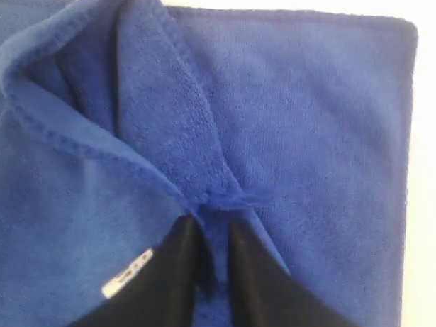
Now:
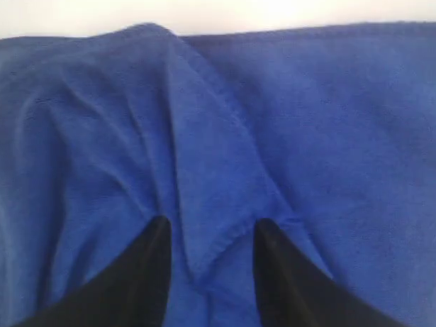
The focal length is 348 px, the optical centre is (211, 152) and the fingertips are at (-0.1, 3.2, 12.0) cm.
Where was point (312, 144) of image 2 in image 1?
[261, 121]
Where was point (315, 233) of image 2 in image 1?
[263, 210]
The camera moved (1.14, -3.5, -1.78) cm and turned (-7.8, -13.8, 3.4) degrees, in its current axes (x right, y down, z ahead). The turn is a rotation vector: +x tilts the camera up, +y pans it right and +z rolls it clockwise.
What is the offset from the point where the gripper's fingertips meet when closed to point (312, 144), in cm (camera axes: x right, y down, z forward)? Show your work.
Match in image 1: (261, 121)
Lens distortion: small
Without the rotation = (261, 121) rotated by (7.8, 13.8, -3.4) degrees = (350, 62)
Disparity in y = 62 - 144 = -82 px
Pixels from centre = 62 - 152 = -90 px
Depth = (focal length * move down - pixels from centre * move ahead) / disparity = (348 * (-3.5) - (-90) * (-1.78)) / (-82) = (-1218 - 160.2) / (-82) = -1378.2 / (-82) = 16.8 cm
Right of the camera = (x - centre x) * depth / focal length = (312 - 211) * 16.8 / 348 = 4.9 cm
Down from the camera = (y - centre y) * depth / focal length = (144 - 152) * 16.8 / 348 = -0.4 cm
Offset = (right, down, depth) - fingertips = (4.9, -0.4, 16.8) - (-0.1, 3.2, 12.0) = (5.0, -3.6, 4.8) cm
Would the fingertips close on that exact spot? no
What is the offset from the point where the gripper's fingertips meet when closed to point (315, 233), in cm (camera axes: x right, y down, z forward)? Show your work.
Match in image 1: (263, 210)
Lens distortion: small
Without the rotation = (263, 210) rotated by (7.8, 13.8, -3.4) degrees = (355, 158)
Disparity in y = 158 - 233 = -75 px
Pixels from centre = 158 - 152 = 6 px
Depth = (focal length * move down - pixels from centre * move ahead) / disparity = (348 * (-3.5) - 6 * (-1.78)) / (-75) = (-1218 - (-10.68)) / (-75) = -1207.32 / (-75) = 16.1 cm
Right of the camera = (x - centre x) * depth / focal length = (315 - 211) * 16.1 / 348 = 4.8 cm
Down from the camera = (y - centre y) * depth / focal length = (233 - 152) * 16.1 / 348 = 3.7 cm
Offset = (right, down, depth) - fingertips = (4.8, 3.7, 16.1) - (-0.1, 3.2, 12.0) = (4.9, 0.5, 4.1) cm
Would the fingertips close on that exact spot? no
